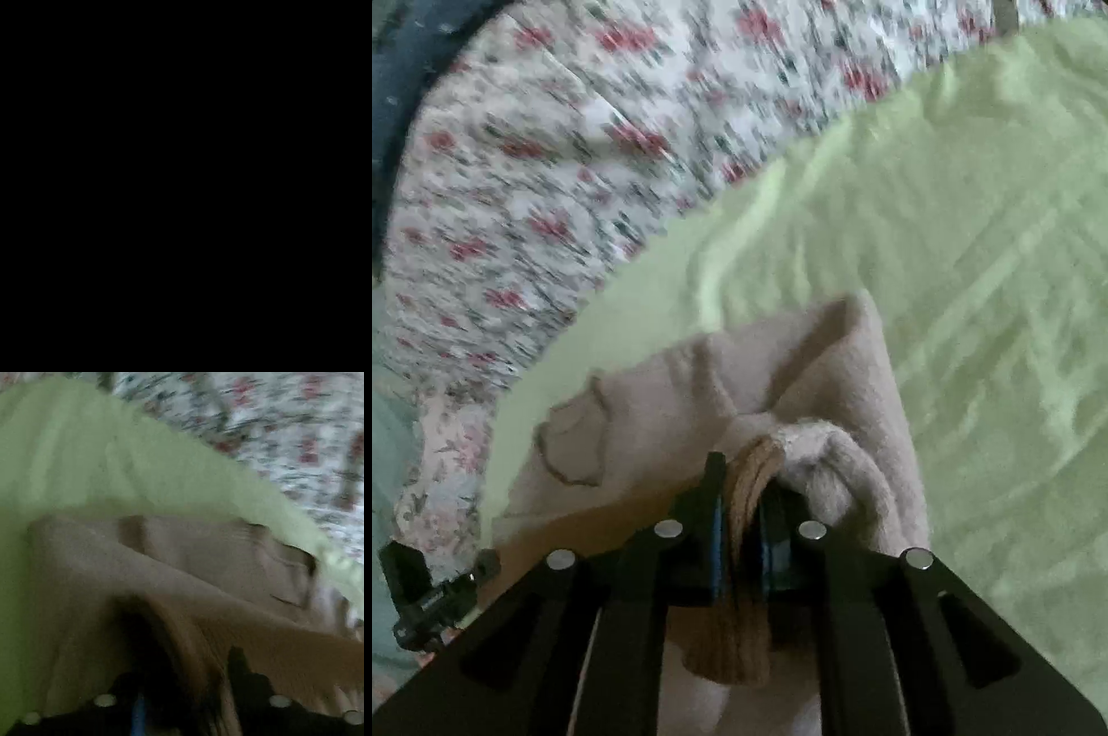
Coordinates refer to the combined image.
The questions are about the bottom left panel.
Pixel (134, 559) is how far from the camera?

16.0 centimeters.

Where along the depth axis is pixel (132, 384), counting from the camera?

30.4 centimeters.

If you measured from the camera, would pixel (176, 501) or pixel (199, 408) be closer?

Pixel (176, 501).

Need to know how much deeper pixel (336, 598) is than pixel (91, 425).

11.2 centimeters.

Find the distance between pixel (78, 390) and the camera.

25.9 centimeters.

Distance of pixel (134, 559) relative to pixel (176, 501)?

11.6 centimeters.

